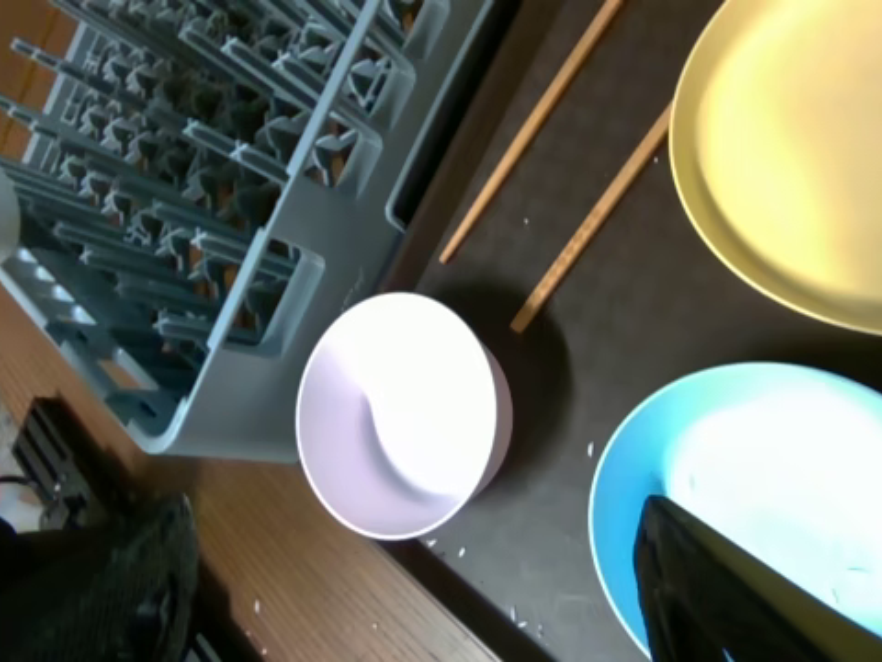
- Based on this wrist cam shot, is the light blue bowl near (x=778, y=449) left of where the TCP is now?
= Nope
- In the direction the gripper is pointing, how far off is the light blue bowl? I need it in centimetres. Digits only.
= 12.6
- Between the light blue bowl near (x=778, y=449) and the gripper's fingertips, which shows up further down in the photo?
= The gripper's fingertips
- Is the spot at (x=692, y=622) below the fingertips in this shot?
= Yep
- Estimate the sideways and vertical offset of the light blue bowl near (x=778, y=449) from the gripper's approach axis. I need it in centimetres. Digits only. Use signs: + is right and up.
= 14.8, -7.2
